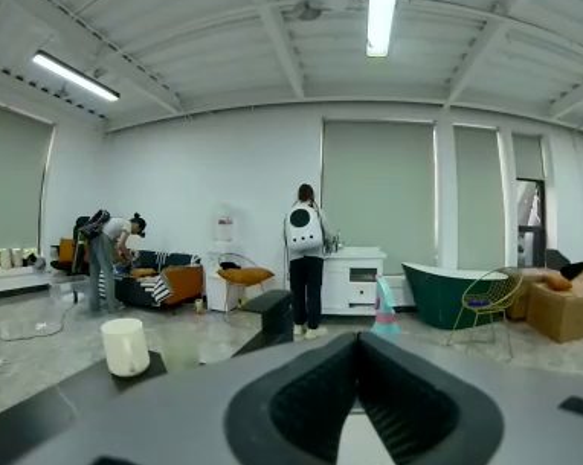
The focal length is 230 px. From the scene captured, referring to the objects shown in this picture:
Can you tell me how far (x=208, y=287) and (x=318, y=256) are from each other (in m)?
1.551

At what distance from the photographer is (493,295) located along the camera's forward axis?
1566 mm

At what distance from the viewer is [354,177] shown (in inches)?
106.86

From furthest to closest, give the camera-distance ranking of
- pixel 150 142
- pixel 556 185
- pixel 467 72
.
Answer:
pixel 150 142
pixel 556 185
pixel 467 72

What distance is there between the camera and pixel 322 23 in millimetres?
1561

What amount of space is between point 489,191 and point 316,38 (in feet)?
8.830

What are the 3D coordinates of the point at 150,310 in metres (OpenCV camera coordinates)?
(-1.715, 0.915, 2.645)

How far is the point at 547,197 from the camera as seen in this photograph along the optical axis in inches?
78.14

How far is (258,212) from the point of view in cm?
291.5

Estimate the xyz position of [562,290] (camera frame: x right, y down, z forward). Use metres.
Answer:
(2.374, 0.589, 1.140)

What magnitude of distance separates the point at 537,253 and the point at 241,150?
178.34 inches

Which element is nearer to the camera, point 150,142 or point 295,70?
point 295,70

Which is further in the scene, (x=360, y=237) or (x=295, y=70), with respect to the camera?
(x=360, y=237)

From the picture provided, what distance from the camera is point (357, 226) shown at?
2705 millimetres

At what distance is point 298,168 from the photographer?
2.800m

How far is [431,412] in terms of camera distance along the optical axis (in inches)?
2.43

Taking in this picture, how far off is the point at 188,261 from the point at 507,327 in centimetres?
386.1

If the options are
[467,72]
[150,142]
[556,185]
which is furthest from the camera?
[150,142]

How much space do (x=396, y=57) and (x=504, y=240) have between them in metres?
2.592

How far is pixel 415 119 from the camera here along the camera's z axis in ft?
7.968

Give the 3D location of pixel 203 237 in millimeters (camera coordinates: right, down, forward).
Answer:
(-1171, 64, 3124)

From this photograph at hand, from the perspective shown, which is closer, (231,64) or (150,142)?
(231,64)

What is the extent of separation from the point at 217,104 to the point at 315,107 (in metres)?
1.339
